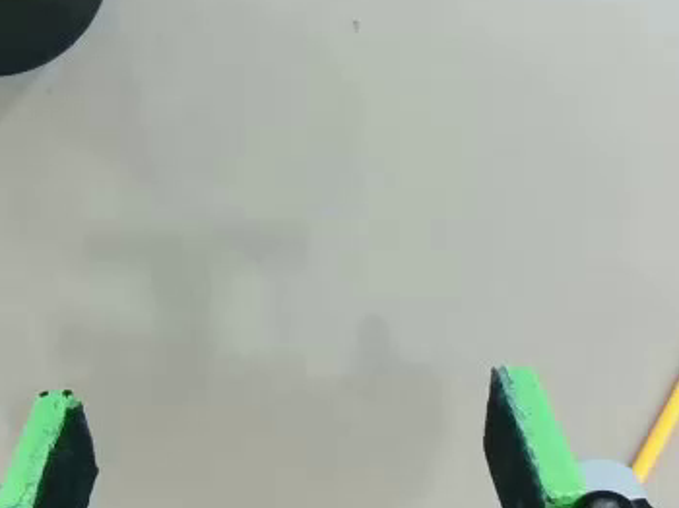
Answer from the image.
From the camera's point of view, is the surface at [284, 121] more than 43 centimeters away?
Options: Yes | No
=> No
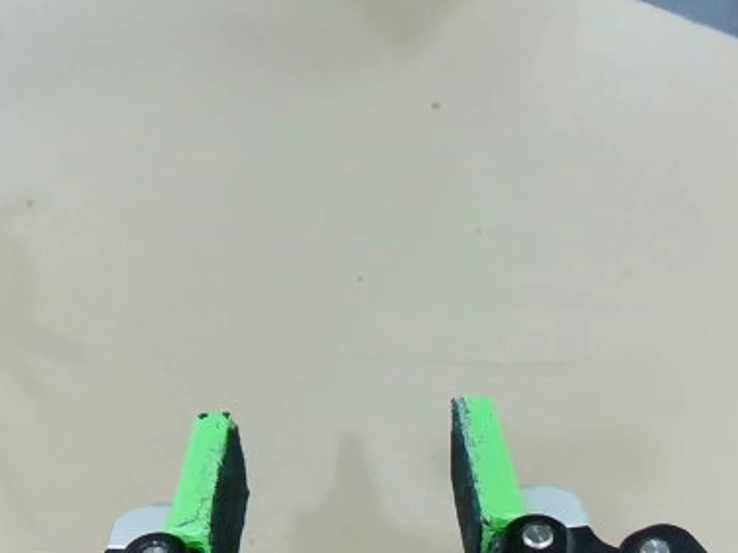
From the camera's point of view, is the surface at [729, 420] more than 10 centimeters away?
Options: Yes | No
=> Yes
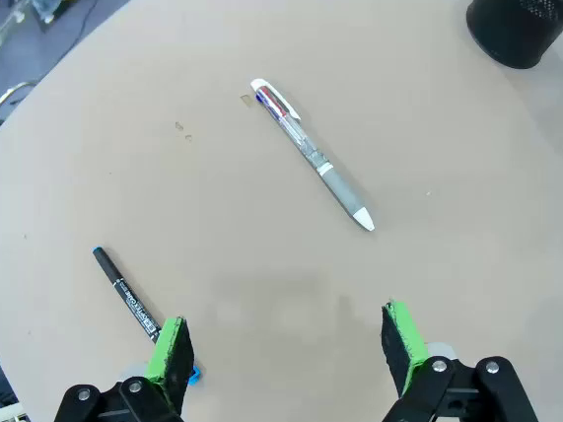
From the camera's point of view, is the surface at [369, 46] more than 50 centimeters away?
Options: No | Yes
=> No
